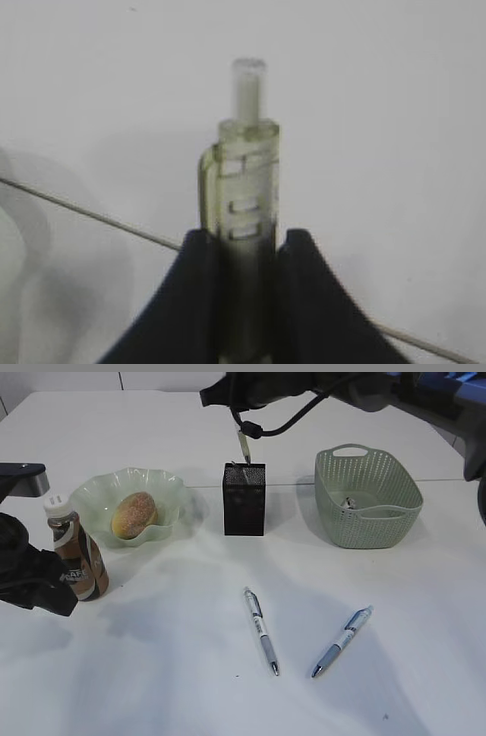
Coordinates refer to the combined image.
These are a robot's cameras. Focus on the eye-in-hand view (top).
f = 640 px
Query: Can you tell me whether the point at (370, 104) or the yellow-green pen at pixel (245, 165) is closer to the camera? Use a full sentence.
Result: The nearer to the camera, of the point at (370, 104) and the yellow-green pen at pixel (245, 165), is the yellow-green pen at pixel (245, 165).
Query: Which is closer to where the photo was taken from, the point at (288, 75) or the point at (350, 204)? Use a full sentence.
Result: Of the point at (288, 75) and the point at (350, 204), the lower depth value goes to the point at (350, 204).
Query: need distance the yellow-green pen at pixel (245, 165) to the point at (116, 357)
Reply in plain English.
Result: Straight-line distance, the yellow-green pen at pixel (245, 165) to the point at (116, 357): 4.0 cm.
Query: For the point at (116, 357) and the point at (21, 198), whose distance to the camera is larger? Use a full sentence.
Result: Comparing the point at (116, 357) with the point at (21, 198), the object at greater depth is the point at (21, 198).
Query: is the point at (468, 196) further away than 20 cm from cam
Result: Yes
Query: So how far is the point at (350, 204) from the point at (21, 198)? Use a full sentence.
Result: In the real scene, the point at (350, 204) and the point at (21, 198) are separated by 18.6 cm, point to point.
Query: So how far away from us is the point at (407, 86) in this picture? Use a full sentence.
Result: The scene depth at the point at (407, 86) is 43.0 cm.
